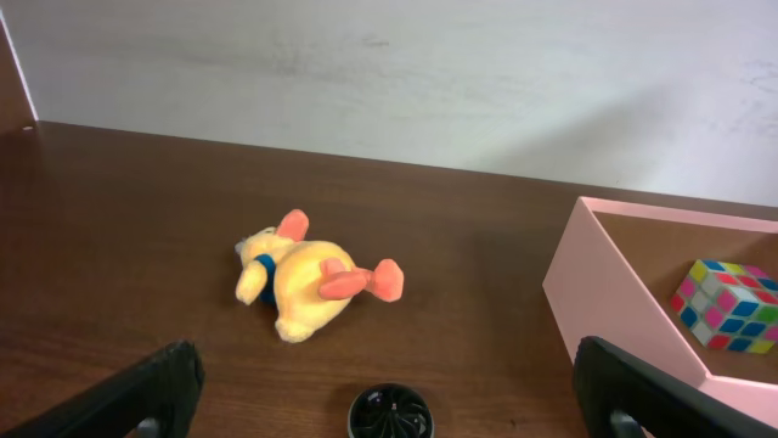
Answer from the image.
Question: TCP to the black round disc, side/vertical/depth components, in centimeters? Answer in a sentence.
Answer: The end effector reaches the black round disc with its fingertips after moving 0.3 cm right, 13.9 cm down and 9.2 cm forward.

Question: What direction, left or right, puts the gripper in line with the yellow-orange plush toy? Answer in a sentence.
Answer: Compared with the jaws, the yellow-orange plush toy is off to the left.

Question: The gripper must shift which way to line up with the colour cube, left or right? Answer in a sentence.
Answer: Aligning the TCP with the colour cube requires a shift to the right.

Question: how far in front of the tool tip is the colour cube, along the approach
Report lengths in centimeters. Answer in a sentence.
Answer: In the gripper's forward direction, the gap from the tips to the colour cube measures 19.5 cm.

